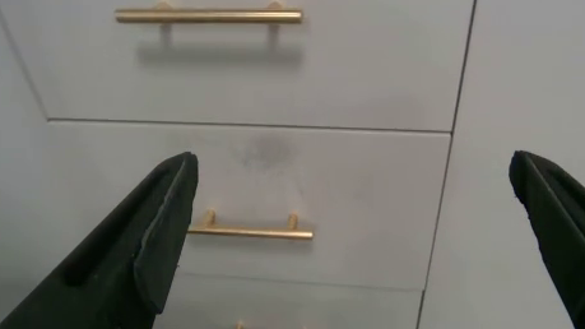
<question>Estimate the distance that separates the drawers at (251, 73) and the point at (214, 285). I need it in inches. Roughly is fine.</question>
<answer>approximately 14 in</answer>
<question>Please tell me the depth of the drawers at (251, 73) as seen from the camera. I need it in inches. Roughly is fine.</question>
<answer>approximately 16 in</answer>
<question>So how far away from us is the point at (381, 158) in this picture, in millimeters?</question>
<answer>approximately 443 mm</answer>
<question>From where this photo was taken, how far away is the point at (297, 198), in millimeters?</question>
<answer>approximately 490 mm</answer>
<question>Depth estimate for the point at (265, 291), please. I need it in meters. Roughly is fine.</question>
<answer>approximately 0.61 m</answer>
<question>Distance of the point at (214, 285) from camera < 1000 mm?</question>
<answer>yes</answer>
